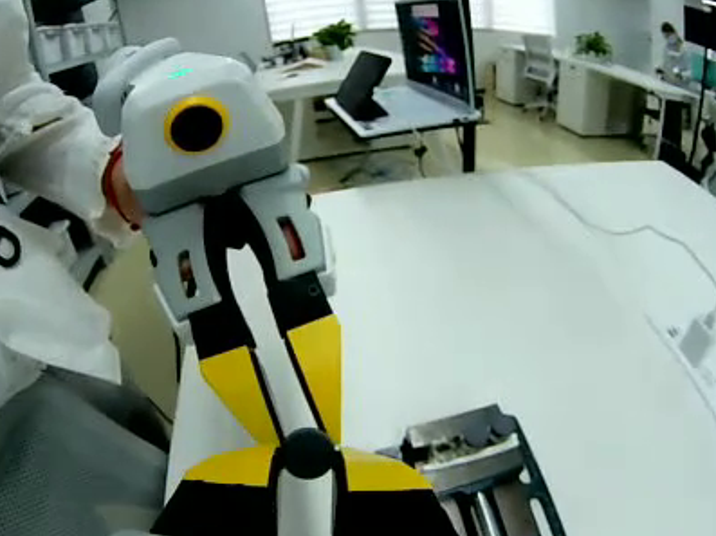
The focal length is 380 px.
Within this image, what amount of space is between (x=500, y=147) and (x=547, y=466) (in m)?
2.938

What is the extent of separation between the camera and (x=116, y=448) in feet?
0.844

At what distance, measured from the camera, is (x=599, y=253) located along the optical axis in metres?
0.509

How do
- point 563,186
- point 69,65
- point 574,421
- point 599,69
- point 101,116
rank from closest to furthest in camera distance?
point 101,116 → point 574,421 → point 563,186 → point 69,65 → point 599,69

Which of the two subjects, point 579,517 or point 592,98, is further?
point 592,98

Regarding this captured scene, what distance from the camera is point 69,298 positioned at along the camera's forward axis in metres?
0.221

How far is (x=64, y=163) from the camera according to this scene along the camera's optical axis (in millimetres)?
227

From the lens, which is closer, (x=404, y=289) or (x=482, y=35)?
(x=404, y=289)

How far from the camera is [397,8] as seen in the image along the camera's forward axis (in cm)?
81.5

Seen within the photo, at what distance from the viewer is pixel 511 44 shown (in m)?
3.797

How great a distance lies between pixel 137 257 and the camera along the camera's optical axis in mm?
1952

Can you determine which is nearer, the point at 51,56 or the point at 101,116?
the point at 101,116

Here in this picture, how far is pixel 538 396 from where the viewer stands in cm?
33.6

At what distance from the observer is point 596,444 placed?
0.283 meters

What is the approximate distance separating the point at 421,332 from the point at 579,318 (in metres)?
0.203

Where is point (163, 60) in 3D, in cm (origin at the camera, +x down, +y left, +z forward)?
(-10.5, 9.3, 15.2)

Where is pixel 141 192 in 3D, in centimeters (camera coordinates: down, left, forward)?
(-3.5, 9.7, 15.1)

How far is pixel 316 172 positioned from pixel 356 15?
2.320m

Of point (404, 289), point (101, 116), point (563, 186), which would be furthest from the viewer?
point (563, 186)

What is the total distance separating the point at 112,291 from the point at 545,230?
1932 mm

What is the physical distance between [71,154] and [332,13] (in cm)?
428.6

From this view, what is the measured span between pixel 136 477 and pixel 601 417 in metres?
0.443

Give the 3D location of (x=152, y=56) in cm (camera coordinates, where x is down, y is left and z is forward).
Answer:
(-10.6, 9.8, 14.9)
